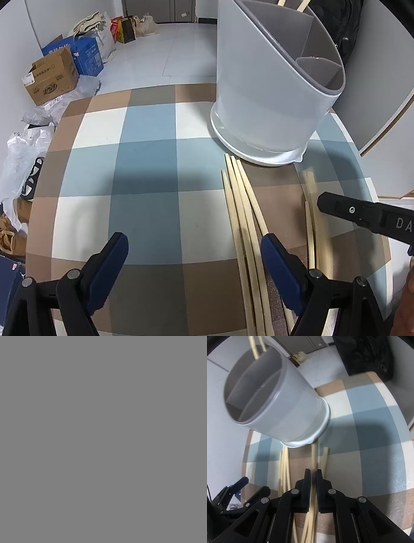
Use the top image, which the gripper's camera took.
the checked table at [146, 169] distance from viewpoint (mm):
169
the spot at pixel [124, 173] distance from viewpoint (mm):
164
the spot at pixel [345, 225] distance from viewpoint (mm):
155
